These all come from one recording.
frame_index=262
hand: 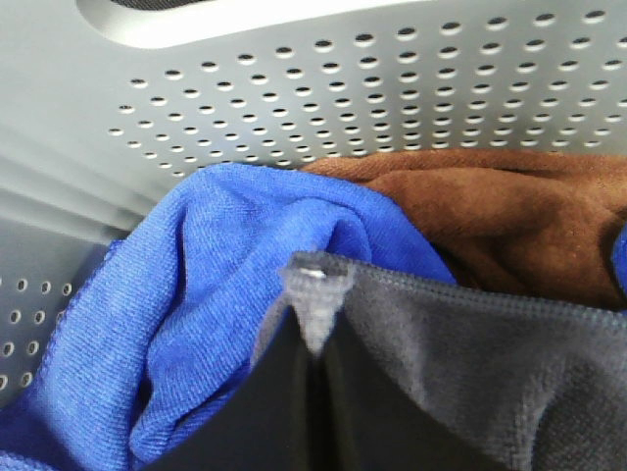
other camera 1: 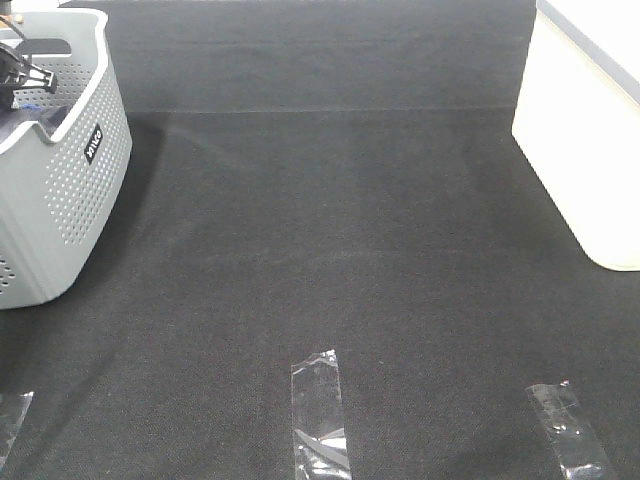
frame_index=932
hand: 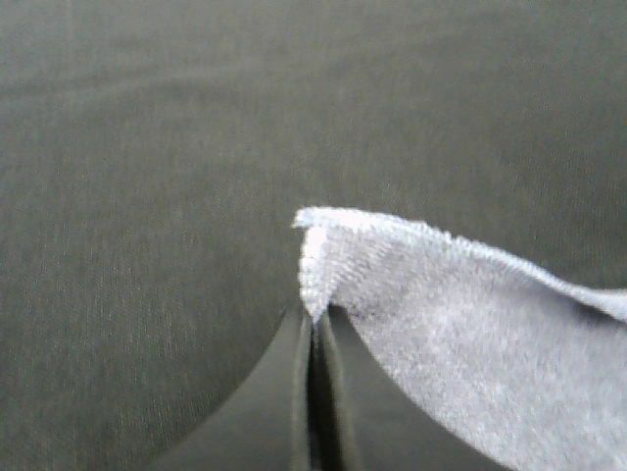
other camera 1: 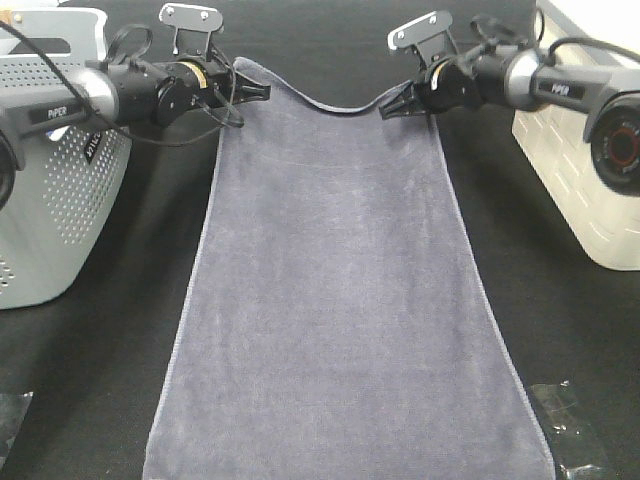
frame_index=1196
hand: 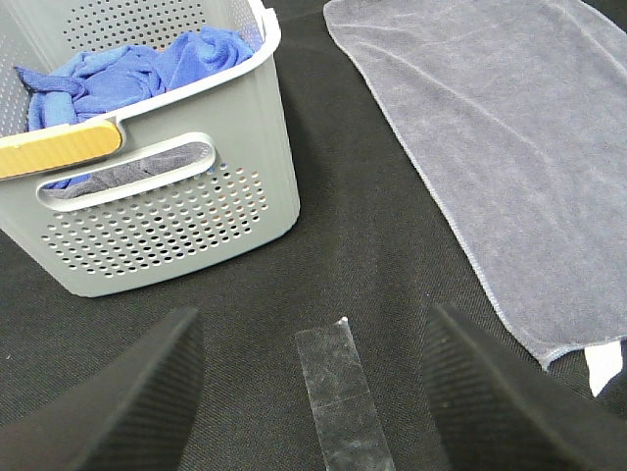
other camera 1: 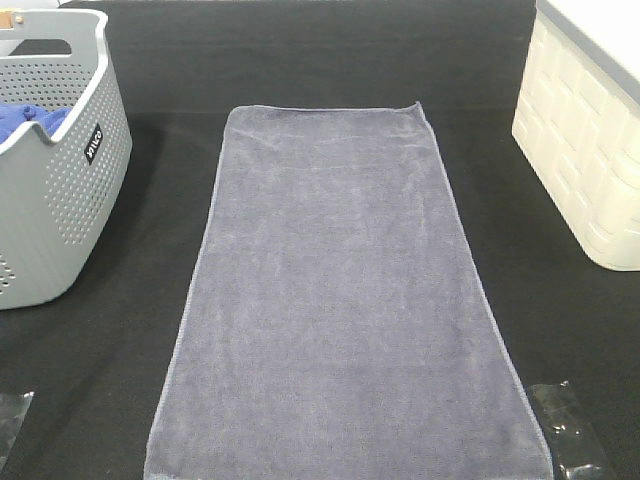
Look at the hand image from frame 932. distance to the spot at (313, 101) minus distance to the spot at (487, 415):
184 millimetres
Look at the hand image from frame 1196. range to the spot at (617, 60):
566 millimetres
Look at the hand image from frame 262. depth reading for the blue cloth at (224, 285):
154 millimetres
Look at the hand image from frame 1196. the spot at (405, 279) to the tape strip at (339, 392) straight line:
111 millimetres
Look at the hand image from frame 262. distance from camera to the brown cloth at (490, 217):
173 millimetres
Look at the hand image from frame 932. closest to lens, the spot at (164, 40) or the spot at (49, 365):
The spot at (49, 365)
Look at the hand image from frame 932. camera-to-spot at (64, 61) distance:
422 millimetres
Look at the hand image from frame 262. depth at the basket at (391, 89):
142 millimetres
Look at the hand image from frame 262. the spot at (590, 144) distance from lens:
171 millimetres
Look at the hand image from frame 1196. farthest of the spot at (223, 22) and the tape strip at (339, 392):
The spot at (223, 22)
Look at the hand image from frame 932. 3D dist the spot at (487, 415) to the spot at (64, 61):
423 millimetres
